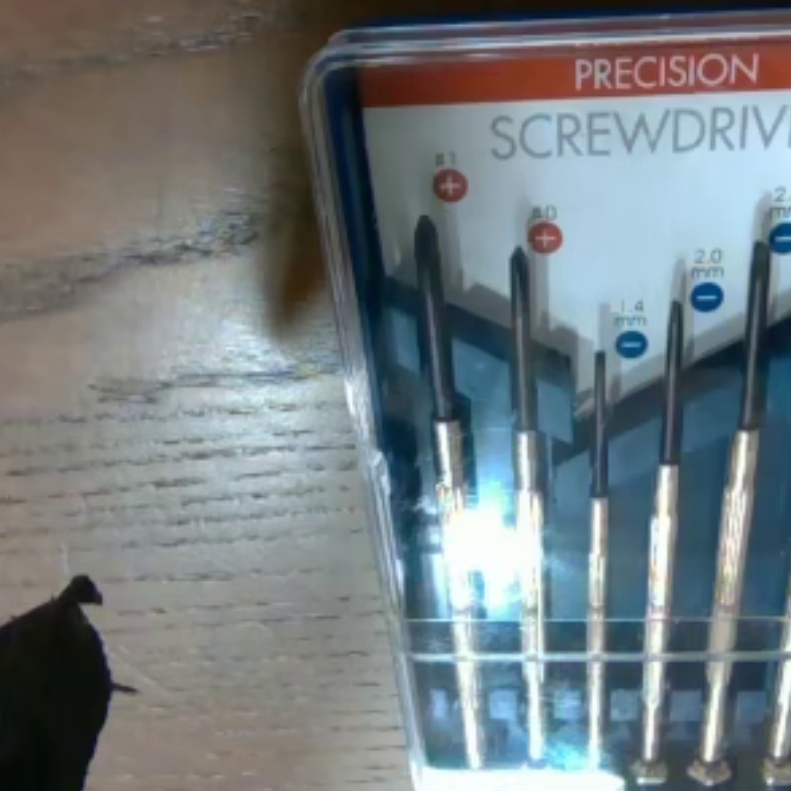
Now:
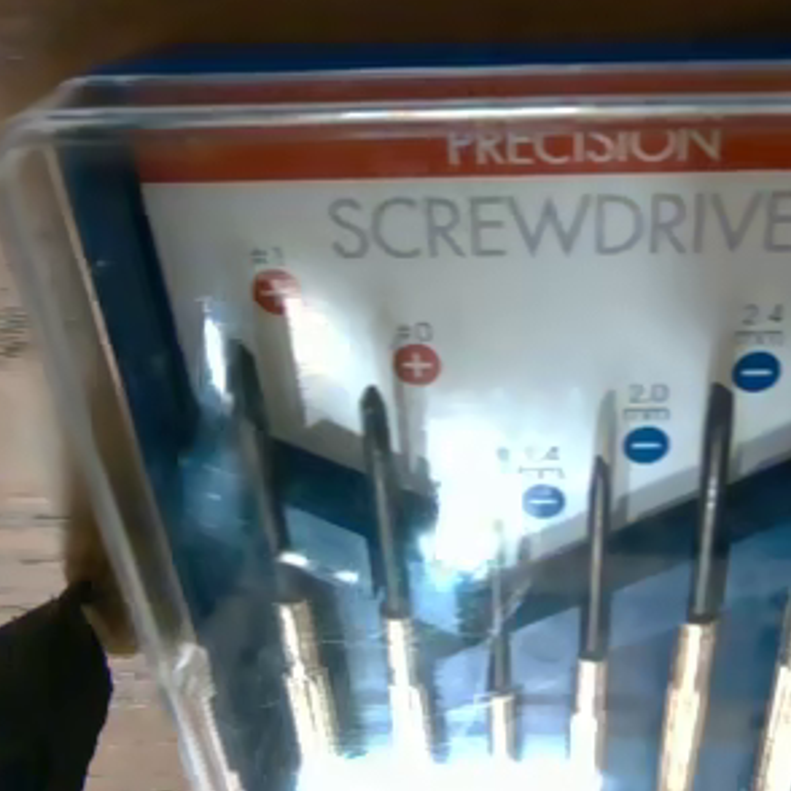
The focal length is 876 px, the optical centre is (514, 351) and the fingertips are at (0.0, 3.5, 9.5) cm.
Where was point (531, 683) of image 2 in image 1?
[621, 490]
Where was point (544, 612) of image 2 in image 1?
[632, 424]
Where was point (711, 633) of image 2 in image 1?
[755, 441]
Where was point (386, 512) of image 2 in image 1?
[522, 350]
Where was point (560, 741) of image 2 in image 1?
[642, 540]
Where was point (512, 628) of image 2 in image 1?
[610, 437]
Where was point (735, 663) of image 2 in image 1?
[773, 472]
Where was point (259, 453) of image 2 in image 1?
[435, 307]
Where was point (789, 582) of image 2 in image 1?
out of view
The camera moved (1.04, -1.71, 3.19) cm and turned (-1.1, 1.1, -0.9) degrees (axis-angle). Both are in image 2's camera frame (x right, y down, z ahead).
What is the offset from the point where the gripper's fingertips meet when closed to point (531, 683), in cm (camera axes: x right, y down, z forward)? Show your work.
Match in image 1: (621, 490)
Lens distortion: small
Corrected for the turn = (621, 490) rotated by (1.1, -1.1, 0.9) degrees = (602, 474)
Shift in y = 474 - 683 = -209 px
Pixels from centre = 474 - 351 = 123 px
Depth = (focal length × move down - pixels from centre × move ahead) / shift = (876 × (-1.71) - 123 × 3.19) / (-209) = (-1497.96 - 392.37) / (-209) = -1890.33 / (-209) = 9.0 cm
Right of the camera = (x - centre x) × depth / focal length = (531 - 514) × 9.0 / 876 = 0.2 cm
Down from the camera = (y - centre y) × depth / focal length = (683 - 351) × 9.0 / 876 = 3.4 cm
From the fingertips = (right, down, depth) - fingertips = (0.2, 3.4, 9.0) - (0.0, 3.5, 9.5) = (0.2, -0.1, -0.5) cm
Would closing now pinch that exact spot? yes
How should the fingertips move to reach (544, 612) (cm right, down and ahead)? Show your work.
Match in image 1: (632, 424)
Lens distortion: small
Corrected for the turn = (632, 424) rotated by (1.1, -1.1, 0.9) degrees = (614, 409)
Shift in y = 409 - 612 = -203 px
Pixels from centre = 409 - 351 = 58 px
Depth = (focal length × move down - pixels from centre × move ahead) / shift = (876 × (-1.71) - 58 × 3.19) / (-203) = (-1497.96 - 185.02) / (-203) = -1682.98 / (-203) = 8.3 cm
Right of the camera = (x - centre x) × depth / focal length = (544 - 514) × 8.3 / 876 = 0.3 cm
Down from the camera = (y - centre y) × depth / focal length = (612 - 351) × 8.3 / 876 = 2.5 cm
From the fingertips = (right, down, depth) - fingertips = (0.3, 2.5, 8.3) - (0.0, 3.5, 9.5) = (0.3, -1.0, -1.2) cm
Would closing now pinch that exact spot? maybe
